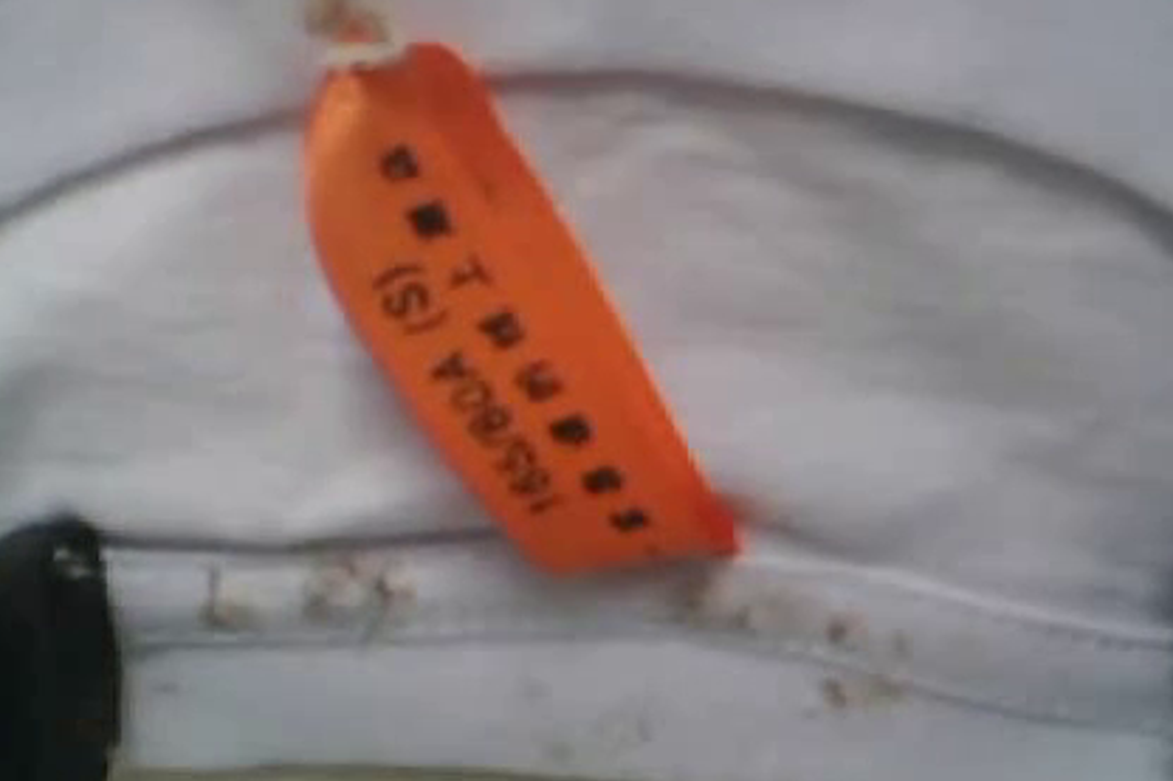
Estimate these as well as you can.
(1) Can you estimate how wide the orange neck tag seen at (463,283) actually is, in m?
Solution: 0.017 m
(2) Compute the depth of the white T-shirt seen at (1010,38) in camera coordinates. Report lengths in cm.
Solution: 10.1 cm
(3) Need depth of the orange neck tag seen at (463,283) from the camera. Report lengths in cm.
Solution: 9.6 cm
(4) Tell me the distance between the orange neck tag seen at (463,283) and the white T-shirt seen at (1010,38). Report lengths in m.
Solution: 0.043 m
